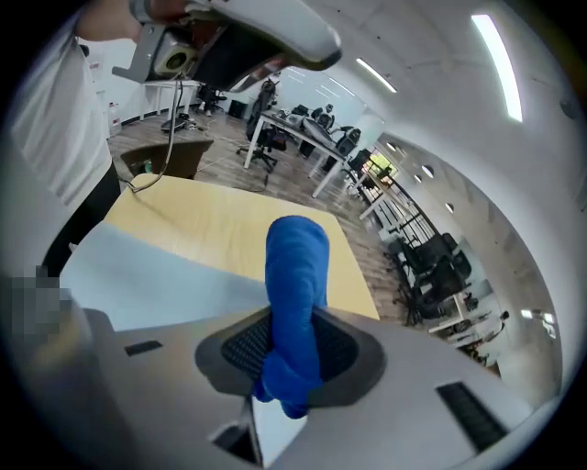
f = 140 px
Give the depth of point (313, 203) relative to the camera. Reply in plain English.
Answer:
About 6.9 ft.
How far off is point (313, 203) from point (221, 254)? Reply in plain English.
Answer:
Estimated: 6.6 ft.
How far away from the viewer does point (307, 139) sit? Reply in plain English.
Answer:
Approximately 4.8 ft.
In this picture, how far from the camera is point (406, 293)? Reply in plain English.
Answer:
Estimated at 5.8 ft.
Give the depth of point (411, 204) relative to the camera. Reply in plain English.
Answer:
Close to 7.8 ft.
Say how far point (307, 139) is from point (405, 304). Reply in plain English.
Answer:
Straight line: 8.9 ft.
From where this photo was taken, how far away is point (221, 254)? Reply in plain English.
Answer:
That's 0.7 ft.
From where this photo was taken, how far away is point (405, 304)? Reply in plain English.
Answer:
5.4 ft, roughly.
